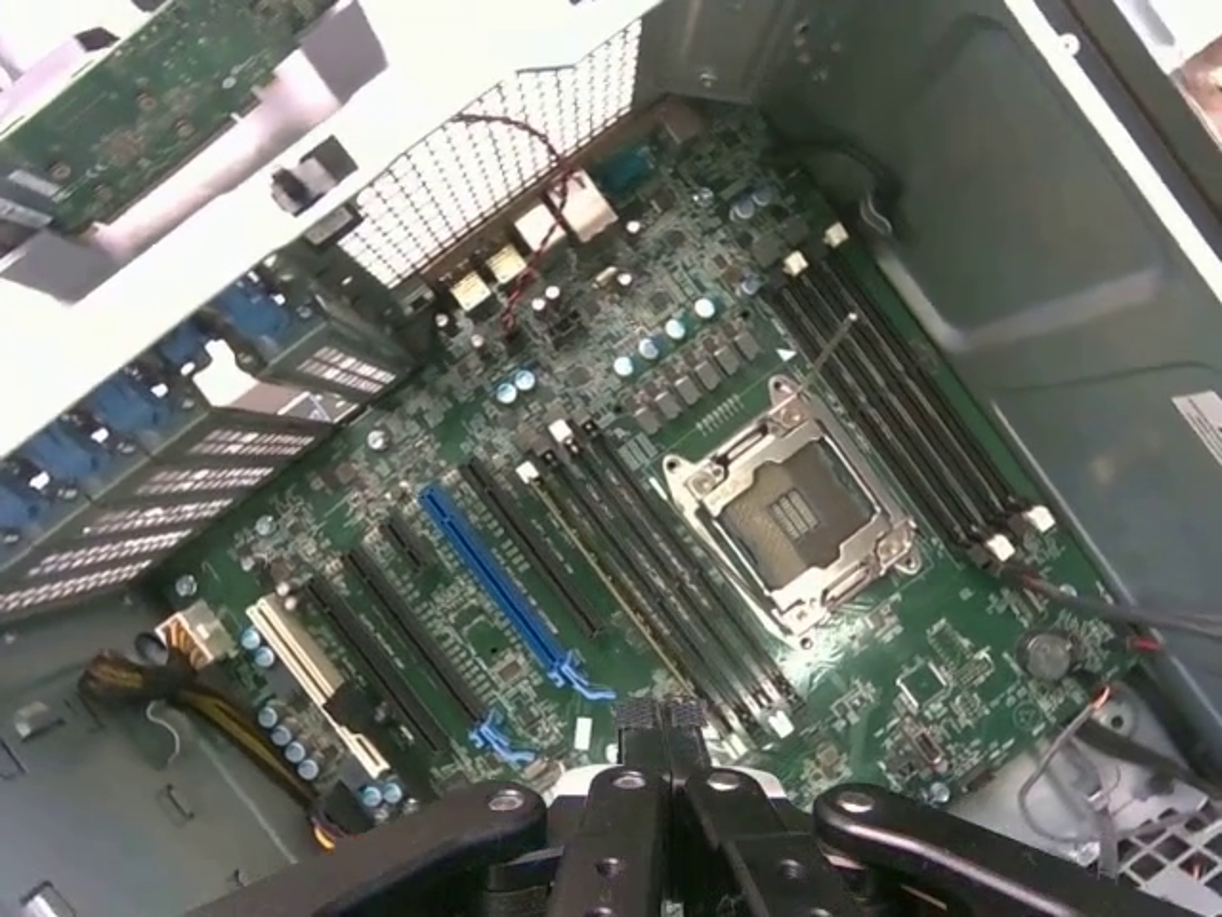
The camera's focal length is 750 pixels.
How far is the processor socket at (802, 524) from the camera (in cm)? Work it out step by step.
Real span ~ 8.4 cm
Edges: (736, 434), (855, 595)
Span in the image = sqrt((855 - 736)**2 + (595 - 434)**2) = 200 px
Depth = focal length * real span / span in the image = 750 * 8.4 / 200 = 31.5 cm
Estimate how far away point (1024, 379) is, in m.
0.282
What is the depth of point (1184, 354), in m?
0.207
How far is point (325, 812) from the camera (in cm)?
29.0
